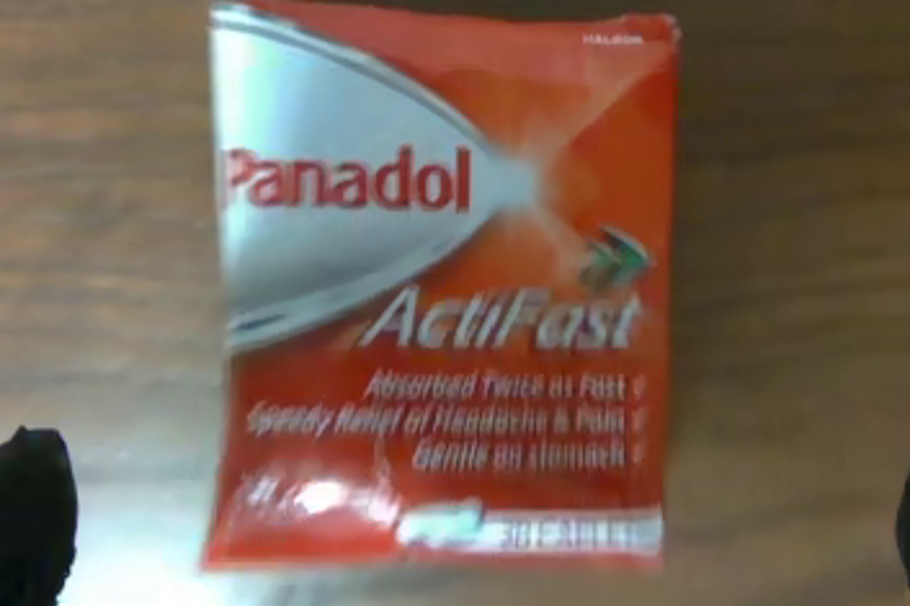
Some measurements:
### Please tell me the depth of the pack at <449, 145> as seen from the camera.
About 4.8 in.

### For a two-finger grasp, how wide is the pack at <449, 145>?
About 2.5 in.

